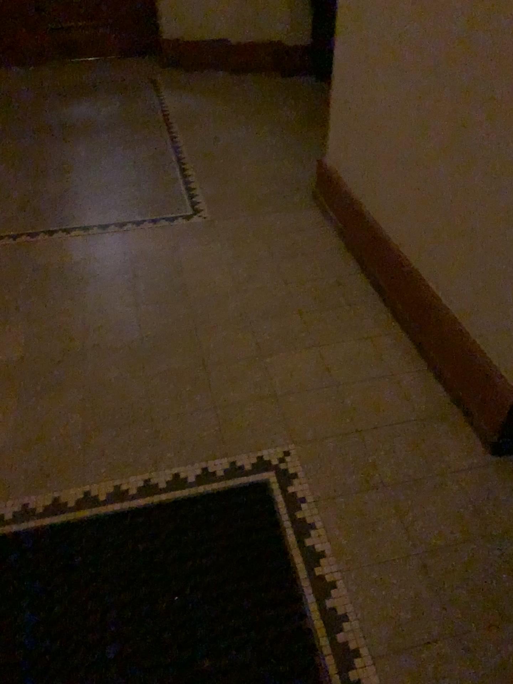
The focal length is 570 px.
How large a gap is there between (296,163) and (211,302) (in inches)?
55.0

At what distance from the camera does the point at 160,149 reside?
3430mm

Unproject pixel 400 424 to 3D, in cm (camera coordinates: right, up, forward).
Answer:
(44, -27, 173)

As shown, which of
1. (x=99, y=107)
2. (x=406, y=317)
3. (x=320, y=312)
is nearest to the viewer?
(x=406, y=317)

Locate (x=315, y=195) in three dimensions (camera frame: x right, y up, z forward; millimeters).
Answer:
(302, 704, 2865)

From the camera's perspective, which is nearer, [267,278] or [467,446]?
[467,446]

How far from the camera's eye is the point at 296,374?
1.91 m

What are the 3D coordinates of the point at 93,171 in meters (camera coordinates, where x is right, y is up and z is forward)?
(-0.91, 0.92, 3.20)

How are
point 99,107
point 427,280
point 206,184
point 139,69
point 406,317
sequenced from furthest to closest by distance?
point 139,69, point 99,107, point 206,184, point 406,317, point 427,280

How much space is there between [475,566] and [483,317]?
2.13ft

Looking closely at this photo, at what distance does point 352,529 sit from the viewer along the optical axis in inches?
57.4

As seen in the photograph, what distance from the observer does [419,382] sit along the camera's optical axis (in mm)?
1867

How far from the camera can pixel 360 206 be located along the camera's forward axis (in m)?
2.35

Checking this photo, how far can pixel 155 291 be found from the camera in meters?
2.29

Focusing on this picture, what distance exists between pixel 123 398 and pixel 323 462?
26.5 inches

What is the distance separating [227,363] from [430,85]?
42.1 inches

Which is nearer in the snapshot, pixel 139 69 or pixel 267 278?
pixel 267 278

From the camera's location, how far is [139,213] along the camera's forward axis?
280 cm

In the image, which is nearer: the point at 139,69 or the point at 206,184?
the point at 206,184

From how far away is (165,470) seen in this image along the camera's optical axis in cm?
162

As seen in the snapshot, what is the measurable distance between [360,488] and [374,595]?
30cm

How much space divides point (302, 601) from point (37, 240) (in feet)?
6.57

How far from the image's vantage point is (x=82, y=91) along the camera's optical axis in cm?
431
